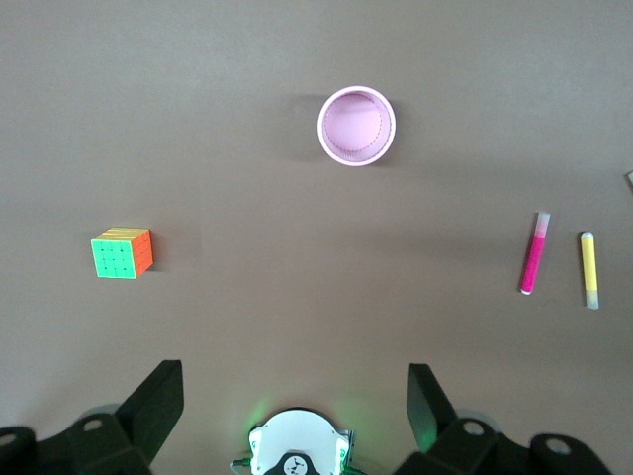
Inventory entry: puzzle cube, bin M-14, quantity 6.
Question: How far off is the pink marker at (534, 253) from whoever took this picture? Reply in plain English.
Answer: It's roughly 22.7 inches from the lens.

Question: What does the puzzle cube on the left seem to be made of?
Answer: Plastic

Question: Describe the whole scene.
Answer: A few small objects are spread out on a plain grey-brown surface: a colorful puzzle cube on the left, a light pink cup near the top, and a pink and a yellow marker on the right. Black gripper parts reach in from the bottom corners, with a white device giving off a green glow between them.

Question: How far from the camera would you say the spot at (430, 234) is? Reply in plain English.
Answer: The camera is 22.8 inches from the spot at (430, 234).

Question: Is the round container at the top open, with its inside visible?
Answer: Yes, it is open.

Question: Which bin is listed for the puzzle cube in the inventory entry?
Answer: The puzzle cube is listed in bin M-14.

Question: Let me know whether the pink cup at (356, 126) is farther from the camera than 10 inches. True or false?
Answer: true

